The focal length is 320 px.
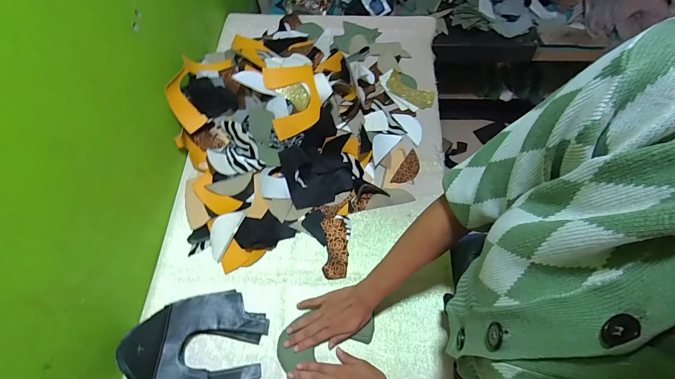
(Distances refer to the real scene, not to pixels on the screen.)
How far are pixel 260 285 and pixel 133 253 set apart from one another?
24.3 cm

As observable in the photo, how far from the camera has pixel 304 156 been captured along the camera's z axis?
70.2 cm

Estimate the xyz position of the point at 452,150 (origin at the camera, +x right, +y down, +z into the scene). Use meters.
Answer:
(0.563, -0.191, 1.582)

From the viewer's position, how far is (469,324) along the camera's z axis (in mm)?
339

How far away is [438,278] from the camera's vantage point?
24.76 inches

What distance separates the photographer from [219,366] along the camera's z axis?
574mm

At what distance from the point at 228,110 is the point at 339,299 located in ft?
1.593

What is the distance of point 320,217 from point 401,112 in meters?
0.340

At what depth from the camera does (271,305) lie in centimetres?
62.2

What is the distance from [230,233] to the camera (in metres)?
0.668

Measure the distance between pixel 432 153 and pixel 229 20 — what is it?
699 mm

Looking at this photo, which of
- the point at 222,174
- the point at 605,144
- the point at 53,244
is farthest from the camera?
the point at 222,174

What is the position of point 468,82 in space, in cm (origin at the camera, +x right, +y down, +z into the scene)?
(55.6, -45.3, 137.2)

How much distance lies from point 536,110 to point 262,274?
55.0 centimetres

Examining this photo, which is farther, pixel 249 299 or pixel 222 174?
pixel 222 174

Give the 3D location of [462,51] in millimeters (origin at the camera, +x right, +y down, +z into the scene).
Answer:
(421, -467, 1095)

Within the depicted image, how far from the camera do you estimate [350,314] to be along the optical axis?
56.1 centimetres

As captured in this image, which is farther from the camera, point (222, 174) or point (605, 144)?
point (222, 174)

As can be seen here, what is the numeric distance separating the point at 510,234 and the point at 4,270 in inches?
21.65

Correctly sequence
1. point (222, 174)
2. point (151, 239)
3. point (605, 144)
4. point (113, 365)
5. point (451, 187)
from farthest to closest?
1. point (222, 174)
2. point (151, 239)
3. point (113, 365)
4. point (451, 187)
5. point (605, 144)

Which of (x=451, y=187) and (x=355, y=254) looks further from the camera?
(x=355, y=254)

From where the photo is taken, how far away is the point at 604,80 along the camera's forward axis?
0.684 ft

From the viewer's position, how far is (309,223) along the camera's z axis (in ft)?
2.265
